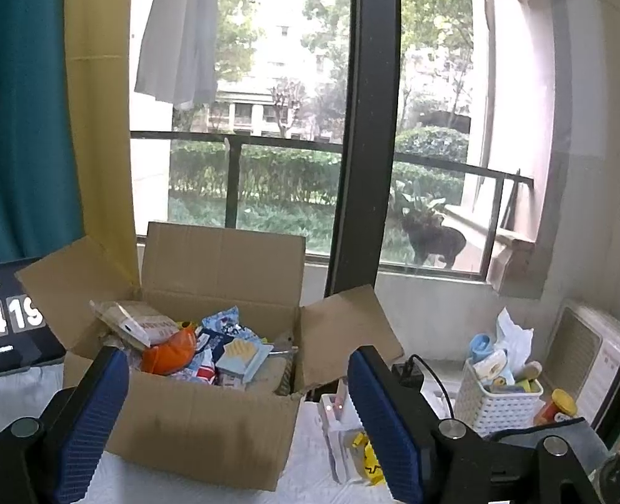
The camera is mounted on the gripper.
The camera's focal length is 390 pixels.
How far is the surface at (567, 283) from where the picture was taken? 6.2 feet
Not the pixel distance, the real one: how far is the orange packet at (175, 347) from the surface at (538, 147)? 6.8 feet
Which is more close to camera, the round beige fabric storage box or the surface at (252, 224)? No round beige fabric storage box in this image
What depth does the camera see the small white box at (347, 441) at? 1.5 feet
Would the surface at (215, 211) be more than 3 feet from the camera in this shot? True or false? True
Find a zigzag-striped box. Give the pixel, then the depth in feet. Zigzag-striped box not found
Do you have the open cardboard box in sight? True or false? True
